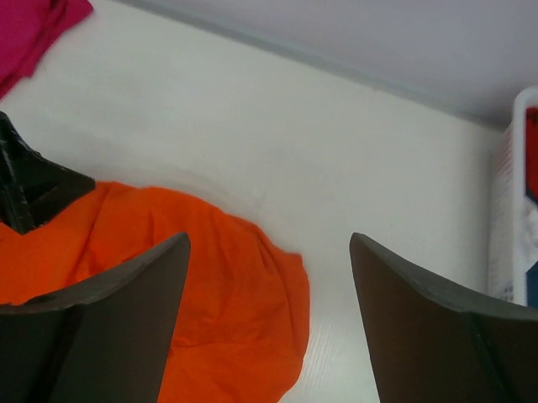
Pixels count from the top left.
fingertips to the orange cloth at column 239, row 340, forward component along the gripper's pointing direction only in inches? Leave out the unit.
2.0
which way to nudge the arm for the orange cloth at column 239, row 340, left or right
left
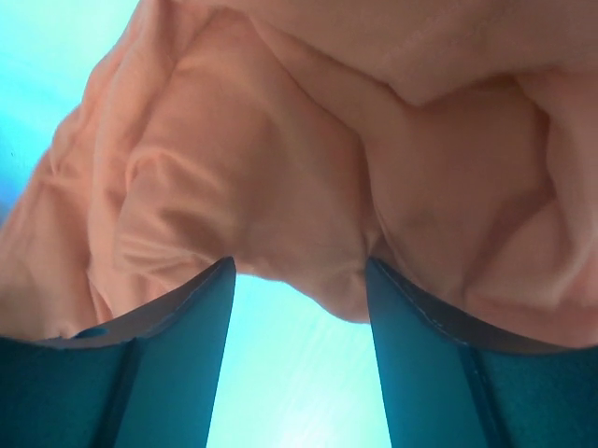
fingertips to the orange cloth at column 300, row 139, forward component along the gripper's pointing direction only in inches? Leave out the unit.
0.9
